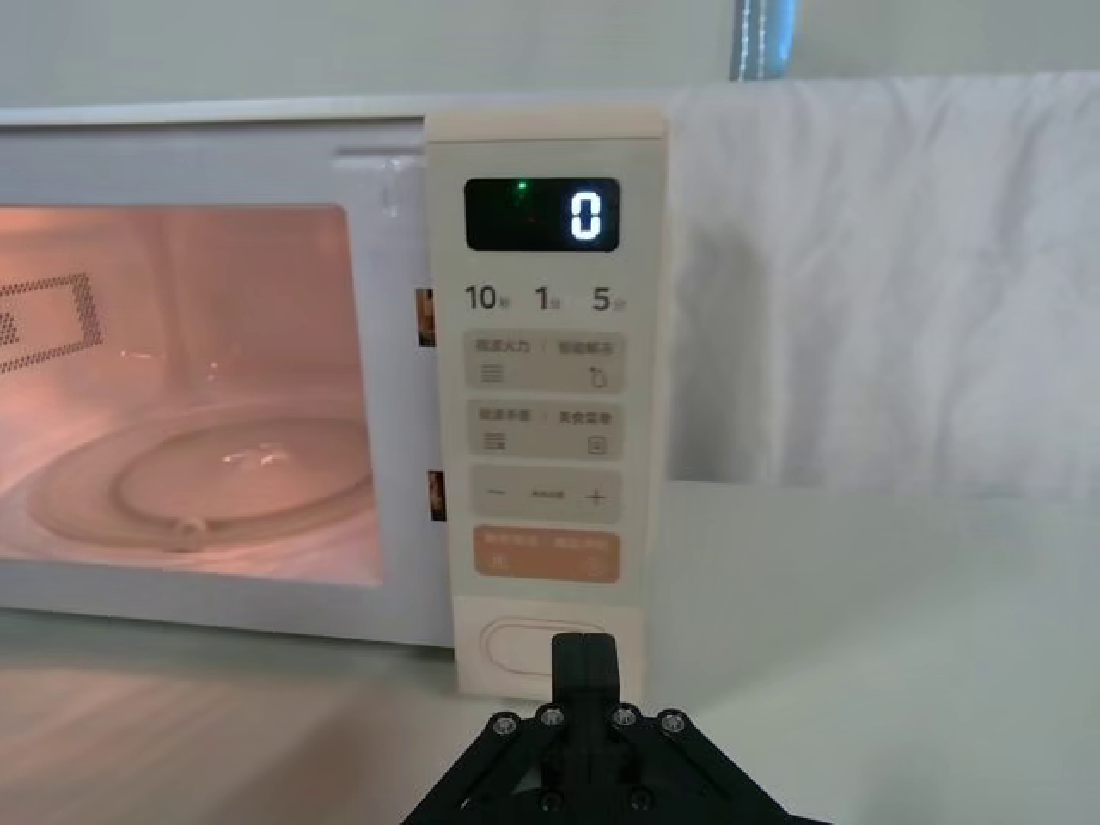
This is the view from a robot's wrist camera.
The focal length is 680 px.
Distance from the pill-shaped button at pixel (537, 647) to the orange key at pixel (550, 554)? Best guess: 1.9 in.
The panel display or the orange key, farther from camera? the orange key
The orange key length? My estimate is 2.3 in.
